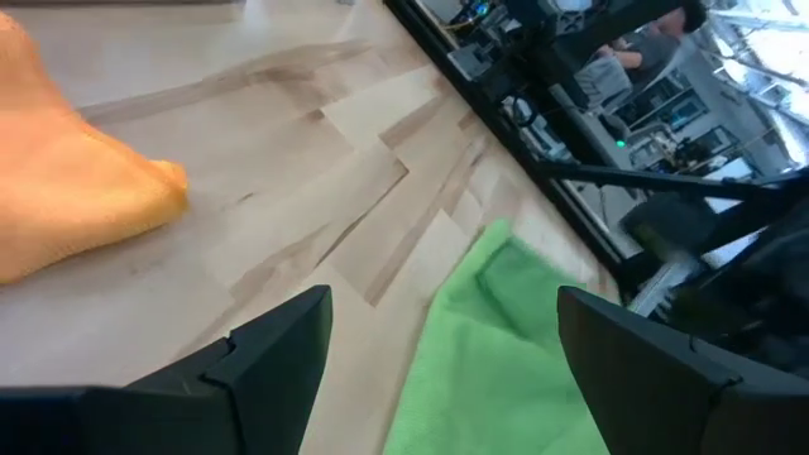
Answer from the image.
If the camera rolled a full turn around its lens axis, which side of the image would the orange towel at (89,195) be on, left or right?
left
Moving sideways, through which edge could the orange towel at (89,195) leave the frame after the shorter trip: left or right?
left
